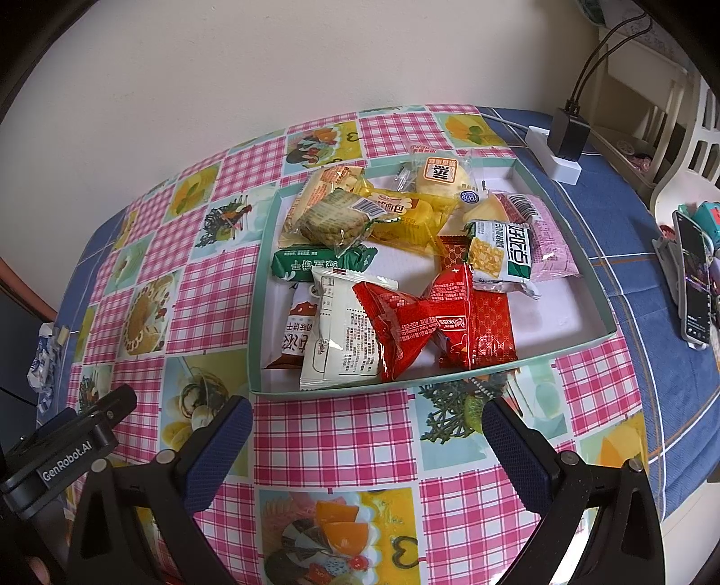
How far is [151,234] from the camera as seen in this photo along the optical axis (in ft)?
1.207

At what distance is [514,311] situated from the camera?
0.671 feet

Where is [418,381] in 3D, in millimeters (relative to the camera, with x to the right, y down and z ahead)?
(34, 40, 167)

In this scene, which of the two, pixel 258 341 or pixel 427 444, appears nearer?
pixel 427 444

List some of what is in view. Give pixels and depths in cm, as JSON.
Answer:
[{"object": "white packet", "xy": [342, 338], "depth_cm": 17.7}, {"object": "dark green bar", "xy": [307, 264], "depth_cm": 21.2}, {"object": "tray", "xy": [534, 330], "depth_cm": 19.5}, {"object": "tablecloth", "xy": [333, 432], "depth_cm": 18.9}, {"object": "glossy red wrapper", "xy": [407, 322], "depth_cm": 16.0}]

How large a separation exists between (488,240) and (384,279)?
0.289 ft

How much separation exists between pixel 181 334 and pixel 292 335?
156 mm

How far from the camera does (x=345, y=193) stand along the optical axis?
0.216 m

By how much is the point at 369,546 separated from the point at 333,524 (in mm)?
30

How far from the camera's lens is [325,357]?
0.174 metres

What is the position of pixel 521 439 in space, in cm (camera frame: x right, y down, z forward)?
(5.1, 4.0, 7.3)

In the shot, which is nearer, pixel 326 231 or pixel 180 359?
pixel 326 231

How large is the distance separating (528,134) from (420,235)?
0.315 metres

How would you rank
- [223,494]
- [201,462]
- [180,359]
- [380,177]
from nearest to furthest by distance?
[201,462]
[223,494]
[180,359]
[380,177]

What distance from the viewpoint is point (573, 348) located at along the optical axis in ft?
0.512

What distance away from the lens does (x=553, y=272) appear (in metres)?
0.193

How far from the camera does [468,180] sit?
0.229m

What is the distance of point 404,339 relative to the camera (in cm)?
16.2
